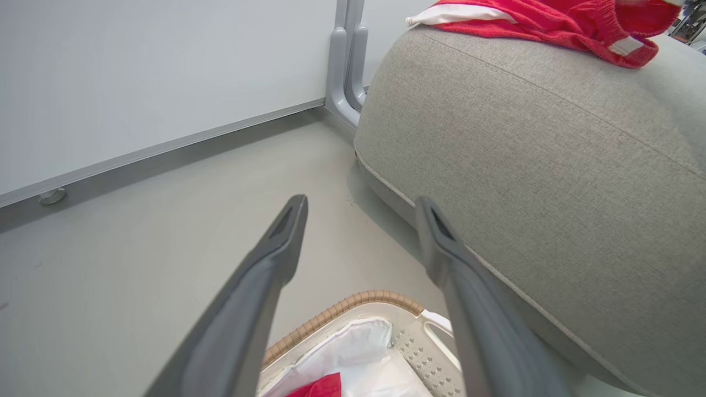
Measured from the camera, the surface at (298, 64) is 569 mm away.
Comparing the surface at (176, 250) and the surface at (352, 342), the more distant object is the surface at (176, 250).
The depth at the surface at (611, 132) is 247 mm.
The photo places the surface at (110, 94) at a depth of 381 mm.
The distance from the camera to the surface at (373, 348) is 325 mm.
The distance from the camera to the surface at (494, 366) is 64 mm.
